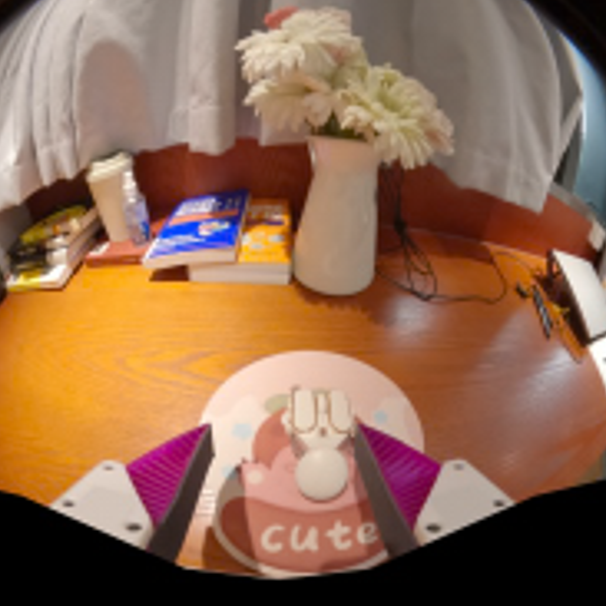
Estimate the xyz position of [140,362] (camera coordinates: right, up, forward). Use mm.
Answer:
(-193, -70, 303)

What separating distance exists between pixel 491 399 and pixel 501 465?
94 mm

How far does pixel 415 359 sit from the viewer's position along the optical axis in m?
0.34

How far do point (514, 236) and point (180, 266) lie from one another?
79.3cm

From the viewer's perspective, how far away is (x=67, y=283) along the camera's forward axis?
1.304ft

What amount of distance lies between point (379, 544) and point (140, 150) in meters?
0.63

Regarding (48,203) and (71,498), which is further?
(48,203)

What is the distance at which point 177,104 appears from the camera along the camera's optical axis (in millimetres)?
381

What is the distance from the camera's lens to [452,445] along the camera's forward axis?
0.26 m

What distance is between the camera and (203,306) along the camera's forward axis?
0.38 meters

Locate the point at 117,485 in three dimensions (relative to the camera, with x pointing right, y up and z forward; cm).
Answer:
(-6.6, -6.6, 7.3)

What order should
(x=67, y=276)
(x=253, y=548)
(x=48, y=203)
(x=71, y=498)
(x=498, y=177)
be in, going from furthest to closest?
(x=48, y=203) → (x=67, y=276) → (x=498, y=177) → (x=253, y=548) → (x=71, y=498)

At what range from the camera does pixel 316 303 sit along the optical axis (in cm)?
40.1

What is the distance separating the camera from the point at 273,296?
0.40 metres

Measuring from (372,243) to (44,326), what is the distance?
526 millimetres

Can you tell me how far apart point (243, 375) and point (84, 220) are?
1.346 ft

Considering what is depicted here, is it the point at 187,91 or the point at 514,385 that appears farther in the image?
the point at 187,91

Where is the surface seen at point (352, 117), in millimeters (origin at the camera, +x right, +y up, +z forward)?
(46, 159, 209)

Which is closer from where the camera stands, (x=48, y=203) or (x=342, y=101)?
(x=342, y=101)

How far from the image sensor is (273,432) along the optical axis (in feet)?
0.85

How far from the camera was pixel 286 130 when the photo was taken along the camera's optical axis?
14.66 inches

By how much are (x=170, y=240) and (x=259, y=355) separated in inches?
9.31

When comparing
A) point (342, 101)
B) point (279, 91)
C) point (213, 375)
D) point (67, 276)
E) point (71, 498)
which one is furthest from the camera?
point (67, 276)
